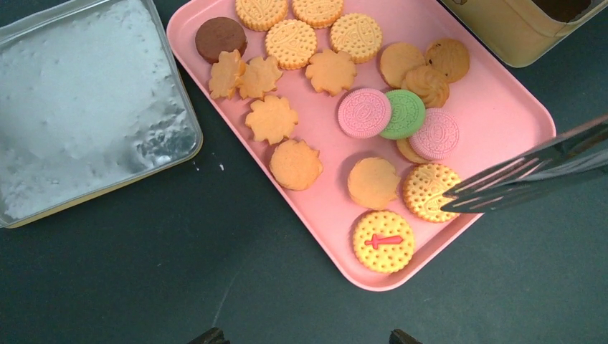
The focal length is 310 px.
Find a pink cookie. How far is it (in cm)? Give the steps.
Pixel: (363, 110)
Endpoints: (338, 113), (391, 113)
Apparent size = 391 - 338 = 53 px
Real size ≈ 4.4 cm
Depth = focal length · real size / apparent size = 310 · 4.4 / 53 = 25.7 cm
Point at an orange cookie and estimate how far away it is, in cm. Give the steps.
Pixel: (296, 166)
Endpoints: (275, 150), (315, 179)
Apparent size = √((315 - 275)² + (179 - 150)²) = 49 px
Real size ≈ 3.9 cm
Depth = focal length · real size / apparent size = 310 · 3.9 / 49 = 24.7 cm
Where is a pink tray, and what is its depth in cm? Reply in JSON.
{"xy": [505, 122], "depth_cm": 26.6}
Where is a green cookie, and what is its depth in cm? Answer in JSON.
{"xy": [408, 112], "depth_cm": 25.3}
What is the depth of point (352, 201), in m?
0.25
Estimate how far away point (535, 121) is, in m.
0.26
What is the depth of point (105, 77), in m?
0.28
